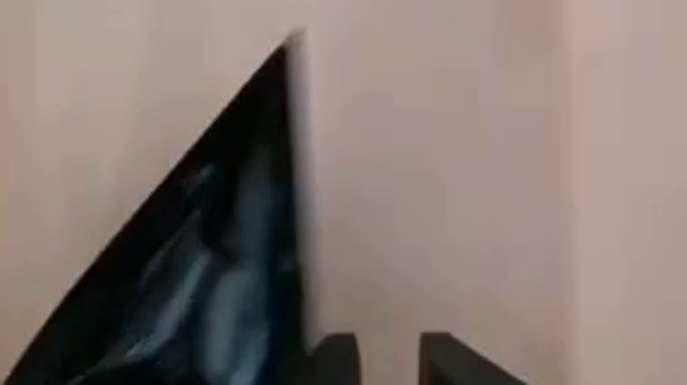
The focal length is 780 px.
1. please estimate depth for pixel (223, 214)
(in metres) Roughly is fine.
Approximately 0.11 m.
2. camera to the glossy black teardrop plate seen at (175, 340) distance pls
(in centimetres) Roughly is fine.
Approximately 11 cm.
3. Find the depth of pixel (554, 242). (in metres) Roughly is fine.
0.14 m.
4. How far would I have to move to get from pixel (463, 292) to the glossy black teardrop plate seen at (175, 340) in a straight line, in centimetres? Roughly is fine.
Somewhere around 5 cm.
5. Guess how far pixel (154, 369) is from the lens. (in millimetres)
About 109 mm from the camera.
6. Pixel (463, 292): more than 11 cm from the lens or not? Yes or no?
Yes
